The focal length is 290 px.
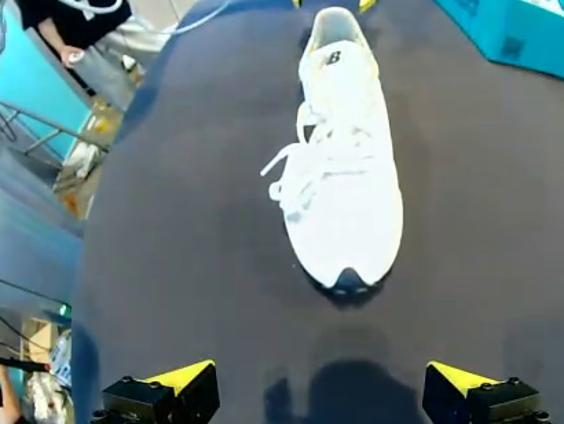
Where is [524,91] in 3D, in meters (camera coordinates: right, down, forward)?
(0.363, -0.215, 0.309)

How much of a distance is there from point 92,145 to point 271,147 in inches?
76.41

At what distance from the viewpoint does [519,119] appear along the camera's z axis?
0.286 metres

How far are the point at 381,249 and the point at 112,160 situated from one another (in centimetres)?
43.0

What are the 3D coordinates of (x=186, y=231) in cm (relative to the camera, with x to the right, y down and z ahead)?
(-10.6, 1.9, 30.8)

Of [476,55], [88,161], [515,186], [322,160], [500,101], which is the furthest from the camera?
[88,161]

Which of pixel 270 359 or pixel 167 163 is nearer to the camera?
pixel 270 359

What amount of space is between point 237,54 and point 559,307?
59.2 centimetres

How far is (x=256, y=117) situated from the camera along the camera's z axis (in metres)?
0.366

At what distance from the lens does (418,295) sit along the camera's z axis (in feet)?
0.726

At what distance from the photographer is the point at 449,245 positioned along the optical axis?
23.5 centimetres

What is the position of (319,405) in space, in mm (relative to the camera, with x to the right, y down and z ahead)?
(27, 157, 198)

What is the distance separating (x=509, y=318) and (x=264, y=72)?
450 mm

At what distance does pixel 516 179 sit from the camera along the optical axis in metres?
0.248

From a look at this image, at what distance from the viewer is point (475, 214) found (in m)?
0.242

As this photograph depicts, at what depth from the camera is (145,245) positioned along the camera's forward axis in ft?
1.033

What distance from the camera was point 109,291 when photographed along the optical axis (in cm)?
30.0

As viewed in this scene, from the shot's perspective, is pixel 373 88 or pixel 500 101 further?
pixel 500 101

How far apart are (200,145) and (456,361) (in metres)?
0.376

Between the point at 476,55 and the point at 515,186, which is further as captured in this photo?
the point at 476,55

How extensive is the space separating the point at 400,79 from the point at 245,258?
31.4 centimetres

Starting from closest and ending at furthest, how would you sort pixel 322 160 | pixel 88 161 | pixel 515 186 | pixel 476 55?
pixel 322 160
pixel 515 186
pixel 476 55
pixel 88 161

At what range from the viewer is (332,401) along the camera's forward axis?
0.197 m
